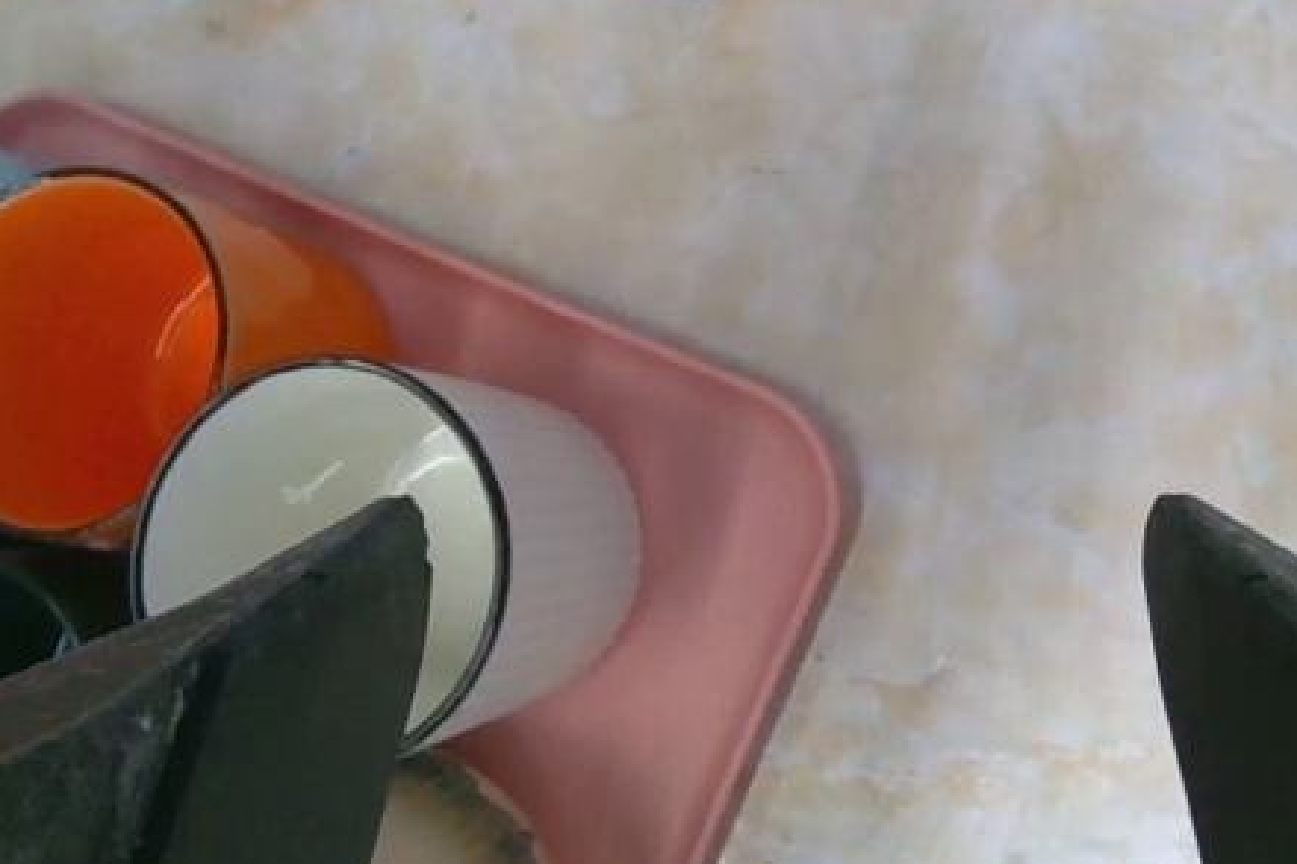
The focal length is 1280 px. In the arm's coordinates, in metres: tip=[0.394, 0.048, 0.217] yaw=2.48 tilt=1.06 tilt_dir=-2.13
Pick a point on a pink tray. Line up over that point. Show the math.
Pink tray: pixel (735, 520)
Going straight down, the gripper lands at: (929, 556)
Gap right in the picture ≈ -0.054 m
Gap up in the picture ≈ 0.010 m
Picture right, in the arm's axes = (cos(yaw), sin(yaw)) = (cos(2.48), sin(2.48)) = (-0.789, 0.614)
Picture up, in the arm's axes = (-sin(yaw), cos(yaw)) = (-0.614, -0.789)
Move = gap right × picture right + gap up × picture up = -0.054 × (-0.789, 0.614) + 0.010 × (-0.614, -0.789) = (0.036, -0.041) m
Goal = tip + move = (0.394, 0.048) + (0.036, -0.041) = (0.430, 0.007) m
Distance to move = √(0.036² + (-0.041)²) = 0.055 m
Lined up to begin with (within 0.02 m)? 0.055 ≥ 0.02, so no
